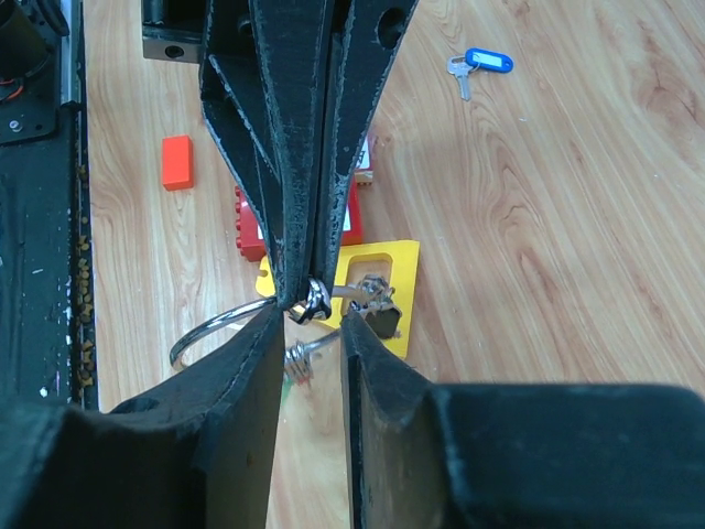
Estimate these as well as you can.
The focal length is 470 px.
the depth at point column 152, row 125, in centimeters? Depth: 44.8 cm.
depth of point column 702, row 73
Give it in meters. Close to 0.475 m.
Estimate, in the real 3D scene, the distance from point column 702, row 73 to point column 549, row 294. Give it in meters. About 0.294 m apart.
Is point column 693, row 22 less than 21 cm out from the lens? no
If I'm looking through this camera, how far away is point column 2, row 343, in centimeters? It's 36.7 cm away.
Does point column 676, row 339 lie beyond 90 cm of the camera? no
